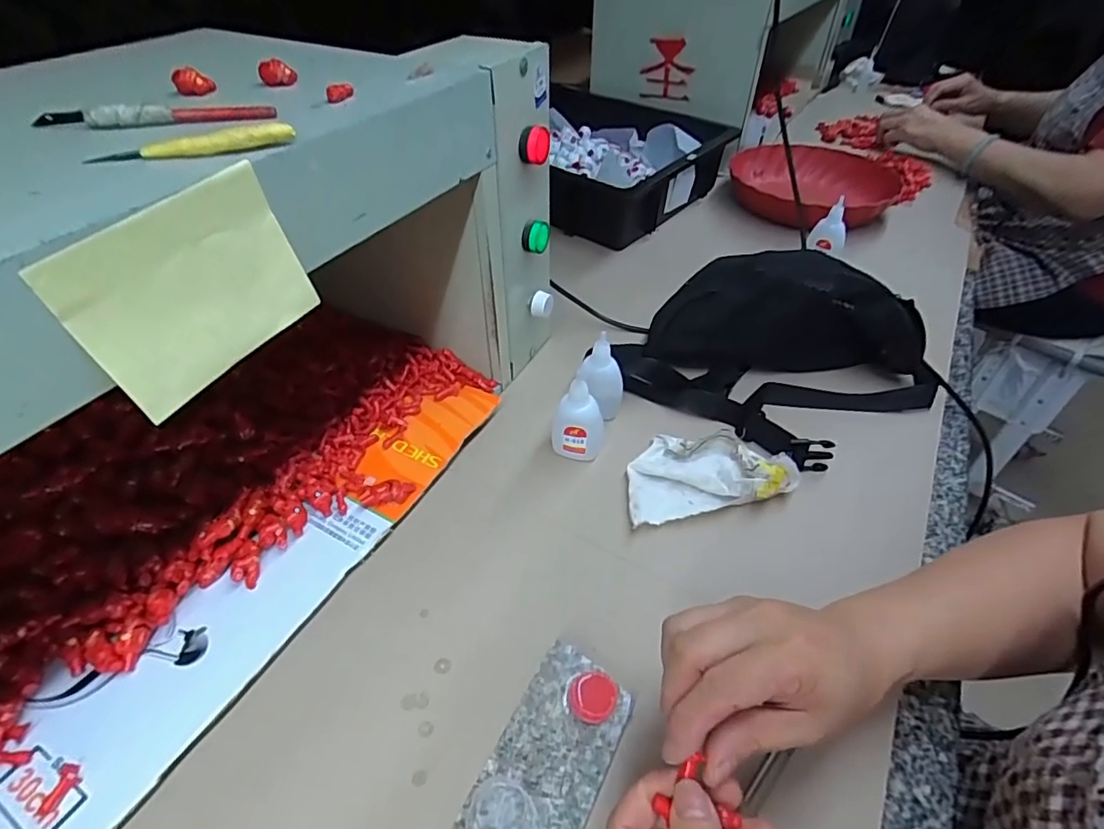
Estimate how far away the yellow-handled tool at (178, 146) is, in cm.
25.2
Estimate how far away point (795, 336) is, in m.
0.48
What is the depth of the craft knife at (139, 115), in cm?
28.7
